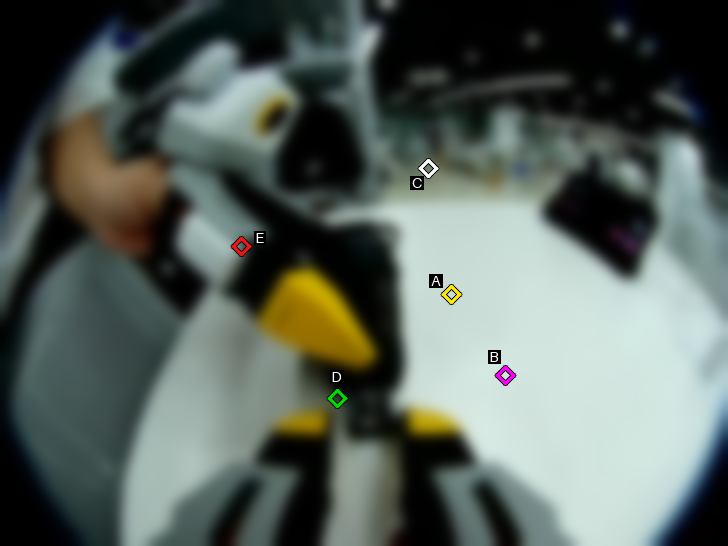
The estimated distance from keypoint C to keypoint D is 507 cm.
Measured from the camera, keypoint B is 14 cm away.
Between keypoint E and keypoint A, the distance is 19 cm.
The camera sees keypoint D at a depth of 15 cm.
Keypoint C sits 437 cm from the camera.
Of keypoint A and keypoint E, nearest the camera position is keypoint E.
